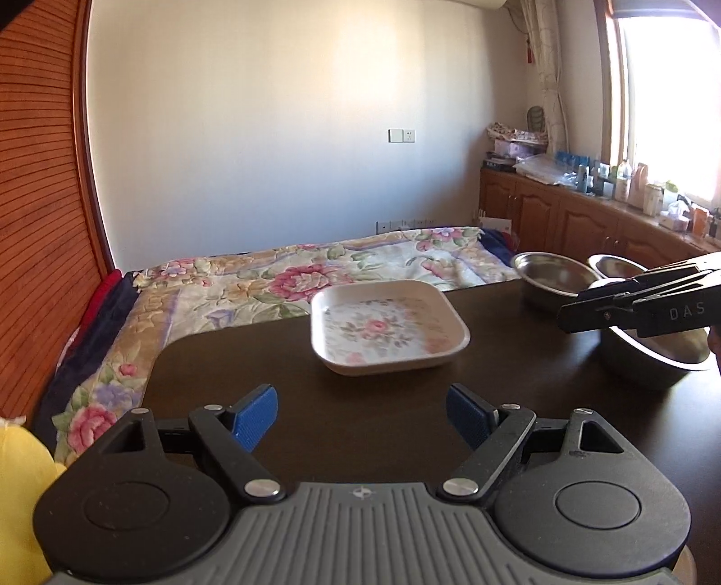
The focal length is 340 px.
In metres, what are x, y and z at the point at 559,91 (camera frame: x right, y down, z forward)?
(1.168, -1.339, 1.449)

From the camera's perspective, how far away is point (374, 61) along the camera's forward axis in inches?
60.51

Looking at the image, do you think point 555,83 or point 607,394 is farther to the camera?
point 555,83

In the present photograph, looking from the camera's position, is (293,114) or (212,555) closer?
(212,555)

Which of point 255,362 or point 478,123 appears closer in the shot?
point 255,362

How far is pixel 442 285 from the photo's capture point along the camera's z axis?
995mm

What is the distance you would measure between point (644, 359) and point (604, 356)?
65 millimetres

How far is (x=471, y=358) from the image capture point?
0.975 ft

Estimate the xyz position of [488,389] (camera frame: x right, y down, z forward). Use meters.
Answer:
(0.101, 0.064, 0.262)

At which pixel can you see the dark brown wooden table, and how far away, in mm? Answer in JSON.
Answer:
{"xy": [361, 432], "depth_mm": 231}

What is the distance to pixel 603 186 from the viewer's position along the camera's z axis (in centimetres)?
131.5

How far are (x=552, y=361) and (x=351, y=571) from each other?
0.307m

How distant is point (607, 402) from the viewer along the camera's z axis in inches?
9.15

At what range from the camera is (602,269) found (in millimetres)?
411

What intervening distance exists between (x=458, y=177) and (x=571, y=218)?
87.4cm

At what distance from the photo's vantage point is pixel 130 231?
160.8 cm

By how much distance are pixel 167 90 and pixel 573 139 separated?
237.1cm

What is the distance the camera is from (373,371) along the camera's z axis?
0.279m
